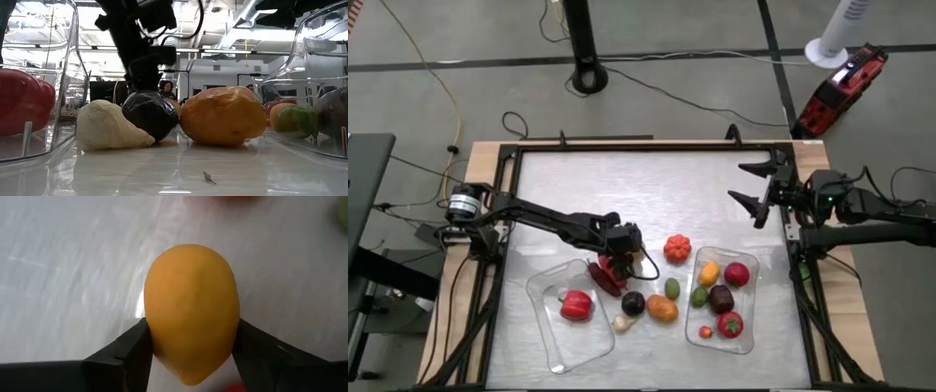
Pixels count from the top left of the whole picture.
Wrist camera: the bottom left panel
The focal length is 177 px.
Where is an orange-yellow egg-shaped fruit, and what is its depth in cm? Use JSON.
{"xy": [190, 305], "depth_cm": 7.6}
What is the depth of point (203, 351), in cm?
8.1
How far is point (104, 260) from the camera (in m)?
0.150
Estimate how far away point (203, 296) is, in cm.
7.8
